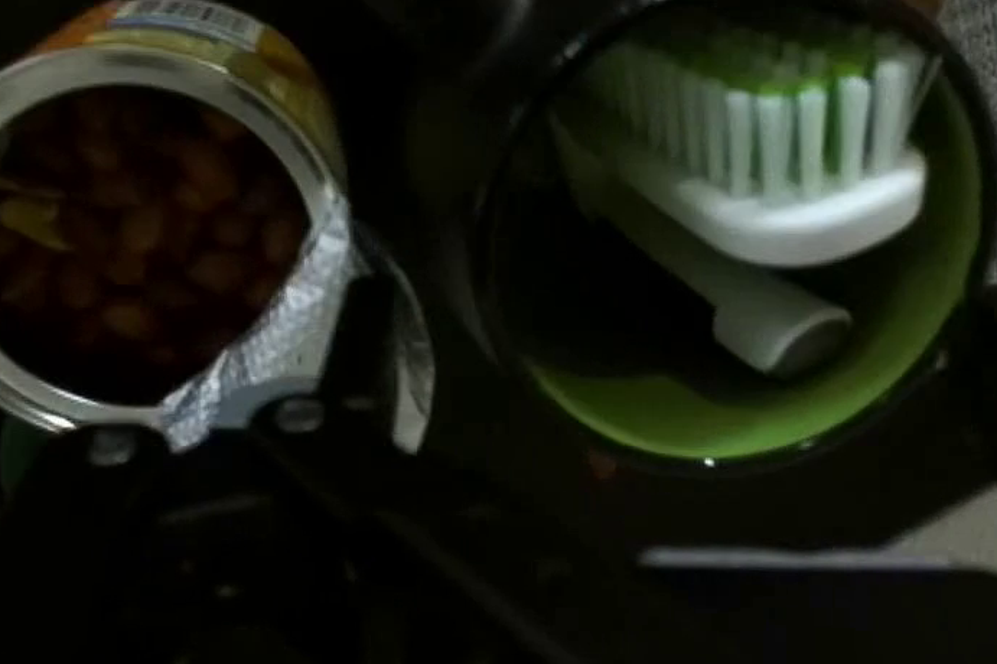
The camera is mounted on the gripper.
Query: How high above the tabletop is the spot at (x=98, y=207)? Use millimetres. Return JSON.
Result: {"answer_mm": 39}
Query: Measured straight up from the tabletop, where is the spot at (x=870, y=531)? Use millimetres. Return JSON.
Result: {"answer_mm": 0}
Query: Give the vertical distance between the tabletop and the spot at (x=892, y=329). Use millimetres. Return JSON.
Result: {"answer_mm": 102}
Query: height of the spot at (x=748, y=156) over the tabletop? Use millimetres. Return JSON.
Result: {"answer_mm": 107}
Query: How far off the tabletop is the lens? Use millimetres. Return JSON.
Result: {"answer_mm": 259}
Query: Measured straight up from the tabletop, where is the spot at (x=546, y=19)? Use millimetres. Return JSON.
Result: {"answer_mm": 98}
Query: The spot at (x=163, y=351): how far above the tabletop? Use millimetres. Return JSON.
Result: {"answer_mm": 38}
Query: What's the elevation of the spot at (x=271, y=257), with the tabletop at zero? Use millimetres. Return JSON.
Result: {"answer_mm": 40}
